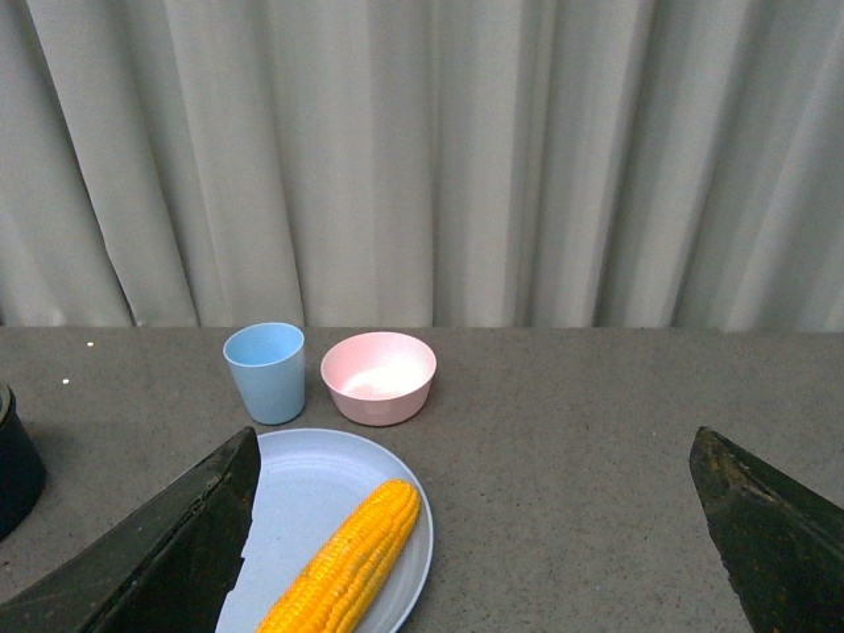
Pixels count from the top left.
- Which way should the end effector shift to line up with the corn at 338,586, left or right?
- That's left.
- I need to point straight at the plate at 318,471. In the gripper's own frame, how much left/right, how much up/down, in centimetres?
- Move 10.3 cm left and 28.4 cm down.
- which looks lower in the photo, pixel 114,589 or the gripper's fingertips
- In the photo, pixel 114,589 appears lower than the gripper's fingertips.
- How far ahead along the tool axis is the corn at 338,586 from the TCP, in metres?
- That'd be 0.128 m.
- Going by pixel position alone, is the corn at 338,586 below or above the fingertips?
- The corn at 338,586 appears below the fingertips in the photo.
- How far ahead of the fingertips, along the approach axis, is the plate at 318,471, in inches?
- Something like 10.5 in.
